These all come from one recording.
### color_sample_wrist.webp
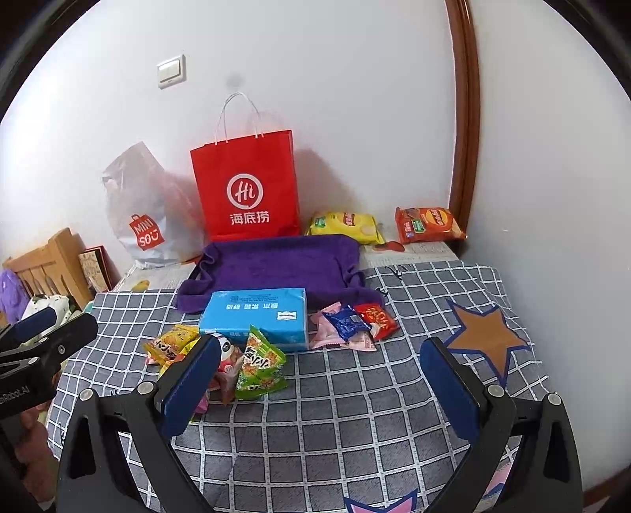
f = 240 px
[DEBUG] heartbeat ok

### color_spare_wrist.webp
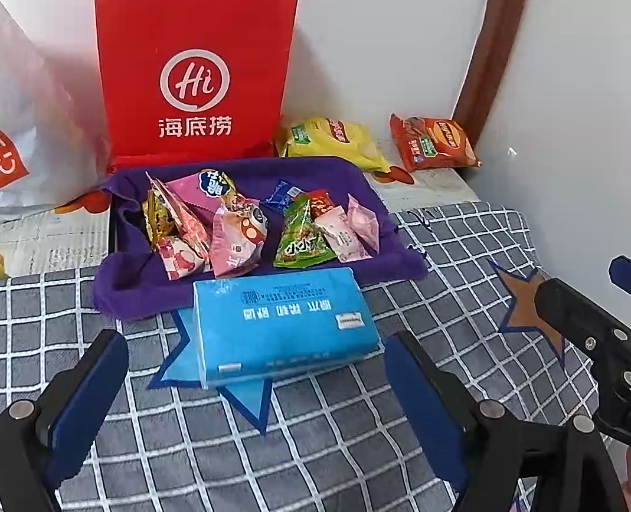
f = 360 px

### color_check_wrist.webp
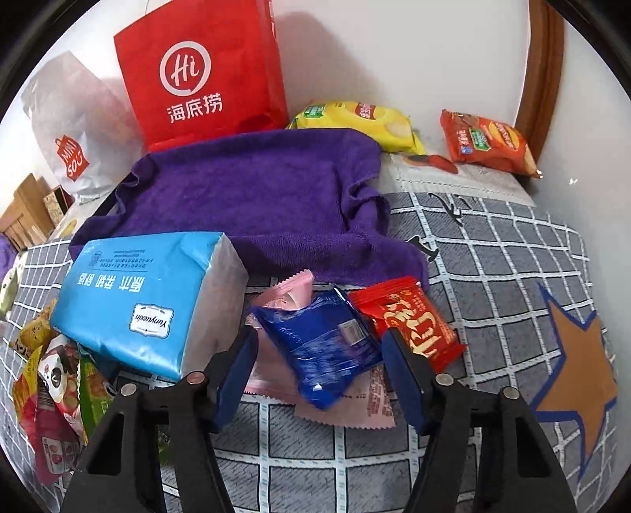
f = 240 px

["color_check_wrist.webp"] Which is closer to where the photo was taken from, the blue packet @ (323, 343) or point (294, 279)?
blue packet @ (323, 343)
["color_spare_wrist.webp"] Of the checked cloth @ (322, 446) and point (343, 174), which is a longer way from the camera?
point (343, 174)
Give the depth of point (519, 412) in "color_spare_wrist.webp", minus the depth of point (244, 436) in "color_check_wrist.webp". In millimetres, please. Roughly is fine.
227
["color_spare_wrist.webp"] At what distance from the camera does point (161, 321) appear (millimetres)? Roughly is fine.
331
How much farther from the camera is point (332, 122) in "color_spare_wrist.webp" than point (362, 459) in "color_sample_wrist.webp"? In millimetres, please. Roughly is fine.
374
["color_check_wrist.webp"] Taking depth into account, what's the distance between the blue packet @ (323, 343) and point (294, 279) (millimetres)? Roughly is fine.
40
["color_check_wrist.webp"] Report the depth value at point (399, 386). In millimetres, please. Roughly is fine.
85
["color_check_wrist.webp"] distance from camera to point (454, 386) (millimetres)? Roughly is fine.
68
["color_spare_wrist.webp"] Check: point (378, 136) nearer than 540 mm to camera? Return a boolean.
false
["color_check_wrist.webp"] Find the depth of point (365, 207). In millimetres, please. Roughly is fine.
167
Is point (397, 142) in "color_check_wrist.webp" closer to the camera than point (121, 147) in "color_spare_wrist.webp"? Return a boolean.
true
